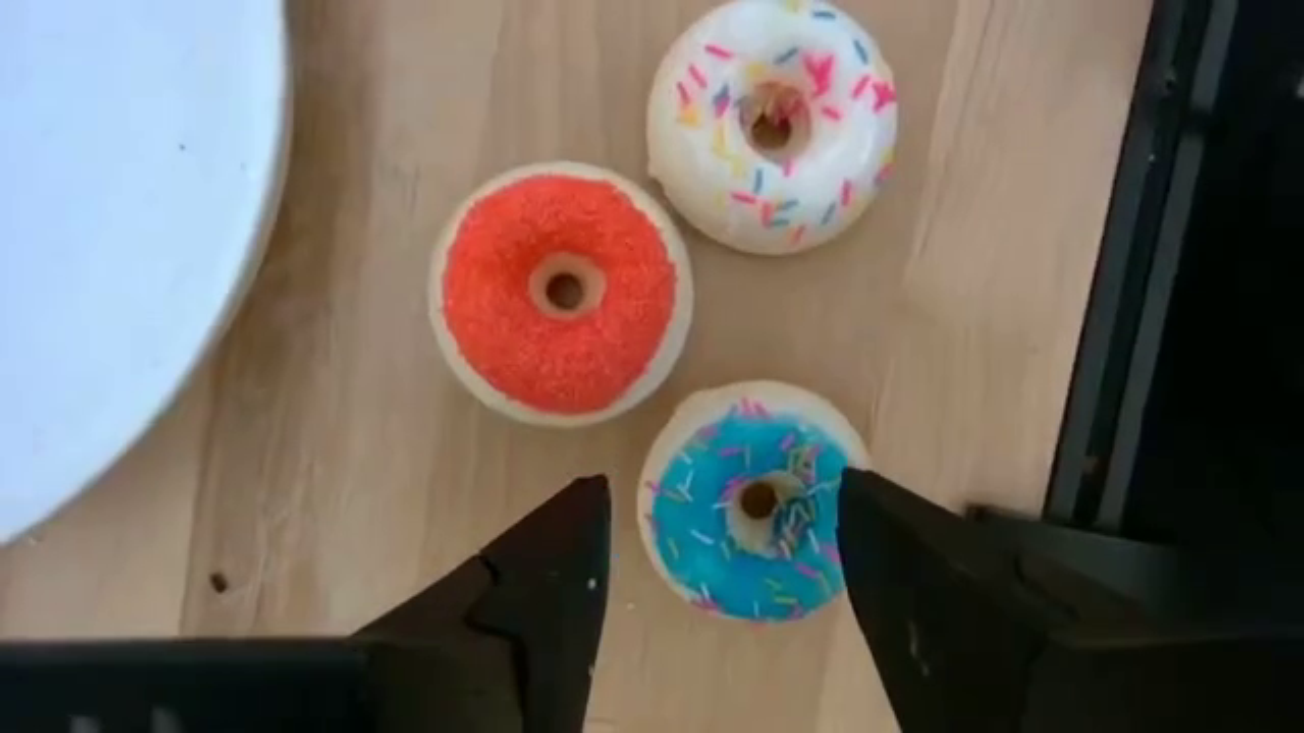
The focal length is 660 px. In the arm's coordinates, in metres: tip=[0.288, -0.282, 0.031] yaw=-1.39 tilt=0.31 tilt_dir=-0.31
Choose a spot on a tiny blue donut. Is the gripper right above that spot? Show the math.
Tiny blue donut: pixel (754, 450)
Going straight down, the gripper lands at: (692, 461)
Gap right in the picture ≈ 0.013 m
Gap up in the picture ≈ 0.002 m
Picture right, in the arm's axes = (cos(yaw), sin(yaw)) = (cos(-1.39), sin(-1.39)) = (0.180, -0.984)
Picture up, in the arm's axes = (-sin(yaw), cos(yaw)) = (0.984, 0.180)
Move = gap right × picture right + gap up × picture up = 0.013 × (0.180, -0.984) + 0.002 × (0.984, 0.180) = (0.004, -0.012) m
Goal = tip + move = (0.288, -0.282) + (0.004, -0.012) = (0.292, -0.294) m
Distance to move = √(0.004² + (-0.012)²) = 0.013 m
Lined up (within 0.02 m)? 0.013 < 0.02, so yes
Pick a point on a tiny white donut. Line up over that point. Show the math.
Tiny white donut: pixel (771, 102)
Going straight down, the gripper lands at: (692, 461)
Gap right in the picture ≈ 0.017 m
Gap up in the picture ≈ 0.070 m
Picture right, in the arm's axes = (cos(yaw), sin(yaw)) = (cos(-1.39), sin(-1.39)) = (0.180, -0.984)
Picture up, in the arm's axes = (-sin(yaw), cos(yaw)) = (0.984, 0.180)
Move = gap right × picture right + gap up × picture up = 0.017 × (0.180, -0.984) + 0.070 × (0.984, 0.180) = (0.072, -0.004) m
Goal = tip + move = (0.288, -0.282) + (0.072, -0.004) = (0.360, -0.286) m
Distance to move = √(0.072² + (-0.004)²) = 0.072 m
Lined up before moving (within 0.02 m)? 0.072 ≥ 0.02, so no
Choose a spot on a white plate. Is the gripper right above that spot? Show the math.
White plate: pixel (143, 80)
Going straight down, the gripper lands at: (692, 461)
Gap right in the picture ≈ -0.104 m
Gap up in the picture ≈ 0.074 m
Picture right, in the arm's axes = (cos(yaw), sin(yaw)) = (cos(-1.39), sin(-1.39)) = (0.180, -0.984)
Picture up, in the arm's axes = (-sin(yaw), cos(yaw)) = (0.984, 0.180)
Move = gap right × picture right + gap up × picture up = -0.104 × (0.180, -0.984) + 0.074 × (0.984, 0.180) = (0.054, 0.116) m
Goal = tip + move = (0.288, -0.282) + (0.054, 0.116) = (0.342, -0.166) m
Distance to move = √(0.054² + 0.116²) = 0.128 m
Lined up (within 0.02 m)? 0.128 ≥ 0.02, so no
